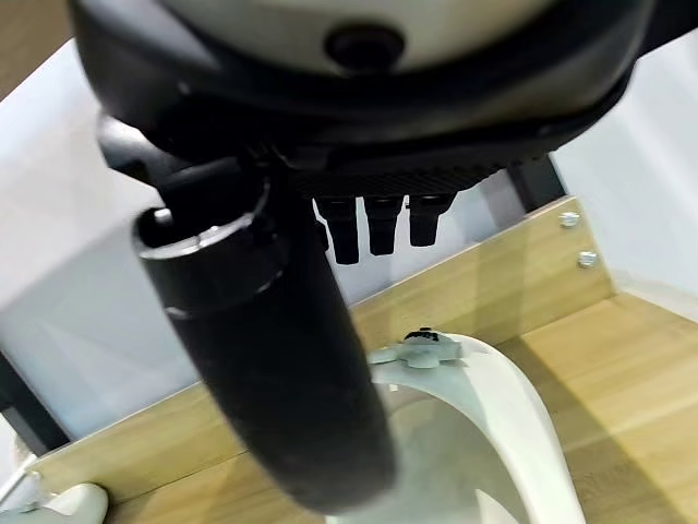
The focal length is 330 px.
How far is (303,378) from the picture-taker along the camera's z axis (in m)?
0.07

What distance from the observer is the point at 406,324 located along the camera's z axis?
0.28 metres

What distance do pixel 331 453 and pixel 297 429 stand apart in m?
0.01

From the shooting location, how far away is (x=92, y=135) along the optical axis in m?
0.28

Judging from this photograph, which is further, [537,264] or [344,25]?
[537,264]

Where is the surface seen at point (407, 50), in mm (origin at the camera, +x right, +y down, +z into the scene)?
(8, -30, 44)

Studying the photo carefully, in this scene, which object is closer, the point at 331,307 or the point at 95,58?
the point at 95,58

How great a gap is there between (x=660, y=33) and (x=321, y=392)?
3.97 inches

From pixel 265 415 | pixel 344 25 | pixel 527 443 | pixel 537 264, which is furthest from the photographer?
pixel 537 264

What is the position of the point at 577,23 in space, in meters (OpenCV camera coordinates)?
(0.028, -0.030, 0.039)

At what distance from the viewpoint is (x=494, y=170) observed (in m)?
0.07

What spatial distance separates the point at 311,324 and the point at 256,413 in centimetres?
2.1

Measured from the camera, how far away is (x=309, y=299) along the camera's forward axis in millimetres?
63

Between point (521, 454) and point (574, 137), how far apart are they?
0.09 meters

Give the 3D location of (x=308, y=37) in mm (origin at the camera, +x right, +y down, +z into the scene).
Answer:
(-5, -30, 42)

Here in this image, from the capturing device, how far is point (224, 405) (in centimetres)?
6.8

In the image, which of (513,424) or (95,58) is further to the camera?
(513,424)

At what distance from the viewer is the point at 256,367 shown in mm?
62

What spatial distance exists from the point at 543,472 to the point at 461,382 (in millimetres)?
33

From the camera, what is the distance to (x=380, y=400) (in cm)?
8.7

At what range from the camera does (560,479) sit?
0.10 meters

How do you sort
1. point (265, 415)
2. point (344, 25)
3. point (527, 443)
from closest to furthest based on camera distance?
point (344, 25)
point (265, 415)
point (527, 443)

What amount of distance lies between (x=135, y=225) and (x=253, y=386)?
3.7 cm
